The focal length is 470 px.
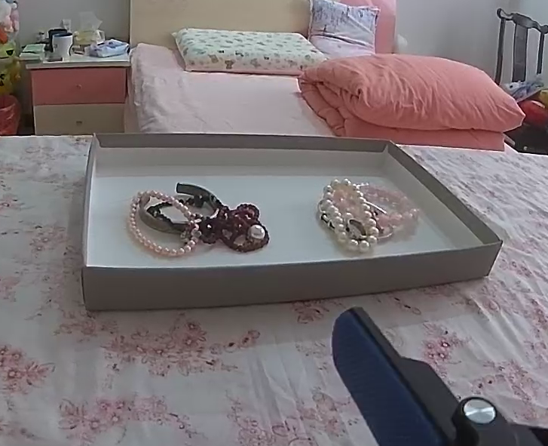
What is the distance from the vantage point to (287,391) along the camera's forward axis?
250 millimetres

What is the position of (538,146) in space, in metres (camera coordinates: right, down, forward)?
(1.576, -0.389, 2.354)

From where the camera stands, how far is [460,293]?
35.3 centimetres

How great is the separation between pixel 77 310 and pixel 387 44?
2.60 metres

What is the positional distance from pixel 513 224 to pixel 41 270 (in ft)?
1.54

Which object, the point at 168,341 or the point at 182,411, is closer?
the point at 182,411

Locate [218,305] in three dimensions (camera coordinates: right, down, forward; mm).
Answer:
(-35, 53, 294)

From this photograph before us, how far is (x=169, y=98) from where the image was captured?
1.56 m

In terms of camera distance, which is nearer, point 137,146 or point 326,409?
point 326,409

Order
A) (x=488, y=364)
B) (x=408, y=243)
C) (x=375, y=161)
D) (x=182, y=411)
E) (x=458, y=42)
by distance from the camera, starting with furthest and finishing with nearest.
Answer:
1. (x=458, y=42)
2. (x=375, y=161)
3. (x=408, y=243)
4. (x=488, y=364)
5. (x=182, y=411)

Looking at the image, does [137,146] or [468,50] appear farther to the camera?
[468,50]

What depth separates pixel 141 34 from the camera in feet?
6.87

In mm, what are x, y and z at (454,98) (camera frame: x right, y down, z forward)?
(612, -382, 1409)

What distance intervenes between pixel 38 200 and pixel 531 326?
43.1 cm

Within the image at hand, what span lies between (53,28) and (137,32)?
1.457 ft

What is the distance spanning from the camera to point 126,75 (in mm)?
1940

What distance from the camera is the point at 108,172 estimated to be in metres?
0.42

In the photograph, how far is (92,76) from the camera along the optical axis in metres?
1.86

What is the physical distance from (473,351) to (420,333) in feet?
0.14

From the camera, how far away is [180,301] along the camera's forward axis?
11.10 inches

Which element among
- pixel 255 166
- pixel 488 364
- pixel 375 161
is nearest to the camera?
pixel 488 364

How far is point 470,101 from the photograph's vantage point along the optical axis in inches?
56.16

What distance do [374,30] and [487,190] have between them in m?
2.13
